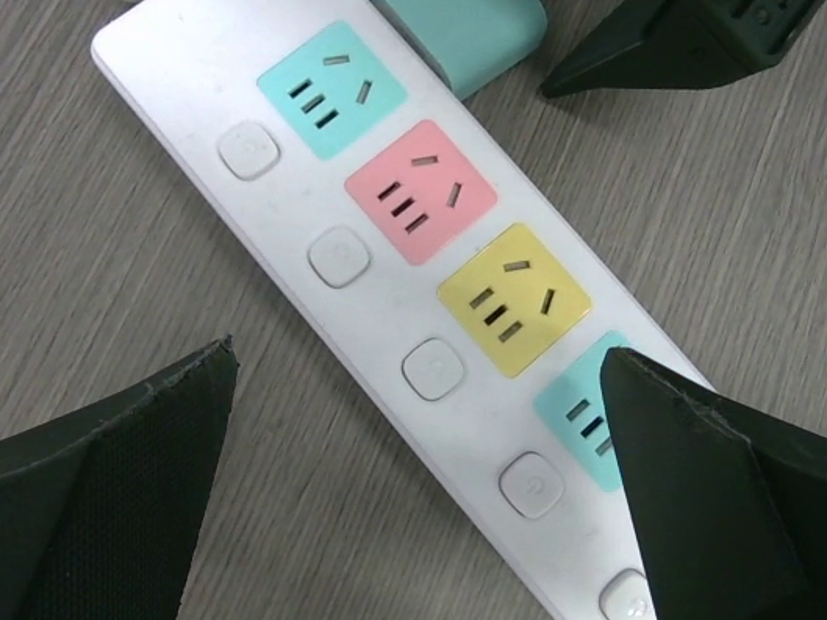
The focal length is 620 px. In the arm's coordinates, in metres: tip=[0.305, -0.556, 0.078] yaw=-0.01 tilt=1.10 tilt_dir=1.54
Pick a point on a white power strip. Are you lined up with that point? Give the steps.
White power strip: pixel (458, 295)
Going straight down, the gripper lands at: (421, 366)
Error right in the picture ~ 0.011 m
Error up in the picture ~ 0.020 m
Picture right, in the arm's axes = (cos(yaw), sin(yaw)) = (cos(-0.01), sin(-0.01)) = (1.000, -0.010)
Picture up, in the arm's axes = (-sin(yaw), cos(yaw)) = (0.010, 1.000)
Move = error right * picture right + error up * picture up = 0.011 * (1.000, -0.010) + 0.020 * (0.010, 1.000) = (0.011, 0.020) m
Target = tip + move = (0.305, -0.556) + (0.011, 0.020) = (0.316, -0.536) m
Length of the move = sqrt(0.011**2 + 0.020**2) = 0.023 m
Lined up (within 0.02 m)? 0.023 >= 0.02, so no
